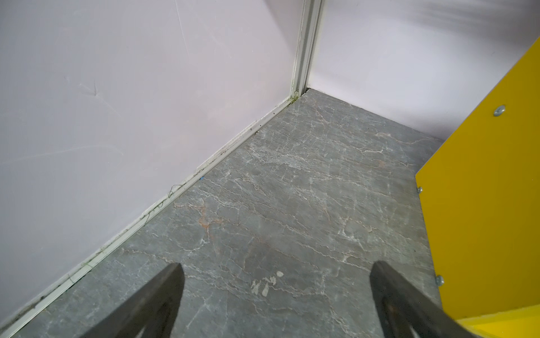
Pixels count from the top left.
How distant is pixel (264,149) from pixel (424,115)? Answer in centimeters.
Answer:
37.7
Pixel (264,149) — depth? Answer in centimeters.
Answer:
34.0
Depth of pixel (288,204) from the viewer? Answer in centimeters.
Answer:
27.0
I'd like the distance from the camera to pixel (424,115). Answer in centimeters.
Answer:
42.9
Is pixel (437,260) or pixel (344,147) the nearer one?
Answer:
pixel (437,260)
